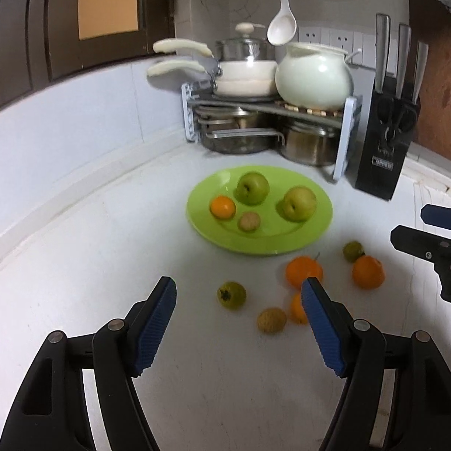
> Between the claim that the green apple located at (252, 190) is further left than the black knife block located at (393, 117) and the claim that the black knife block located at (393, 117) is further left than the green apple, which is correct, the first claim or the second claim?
the first claim
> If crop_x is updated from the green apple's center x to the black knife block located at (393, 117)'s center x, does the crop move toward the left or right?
right
